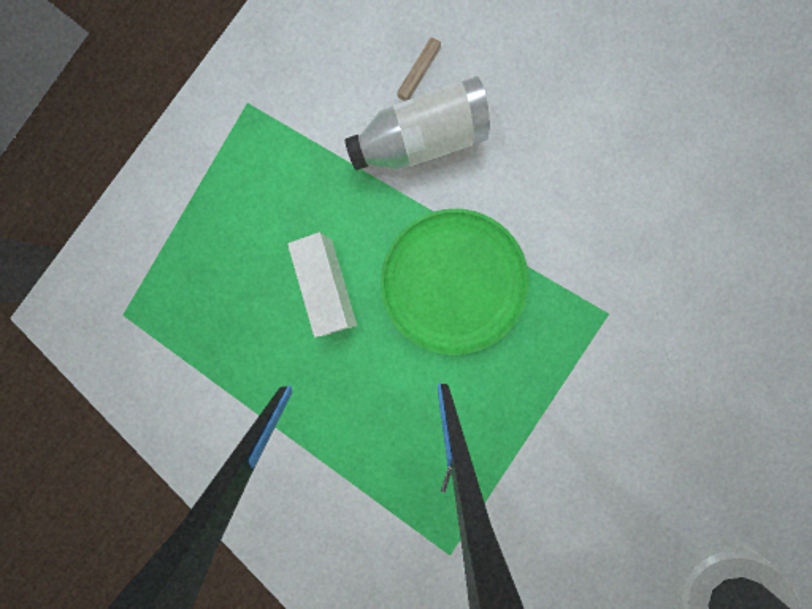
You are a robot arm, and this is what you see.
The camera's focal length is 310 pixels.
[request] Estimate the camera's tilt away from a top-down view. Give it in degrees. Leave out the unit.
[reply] 7
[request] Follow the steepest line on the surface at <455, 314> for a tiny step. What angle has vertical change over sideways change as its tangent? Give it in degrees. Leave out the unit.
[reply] 0
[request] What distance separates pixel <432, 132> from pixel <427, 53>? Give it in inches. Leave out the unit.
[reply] 4.5
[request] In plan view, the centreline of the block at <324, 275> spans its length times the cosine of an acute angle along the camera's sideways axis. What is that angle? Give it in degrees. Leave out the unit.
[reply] 73
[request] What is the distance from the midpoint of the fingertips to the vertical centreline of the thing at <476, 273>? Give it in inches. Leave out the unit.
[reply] 3.1
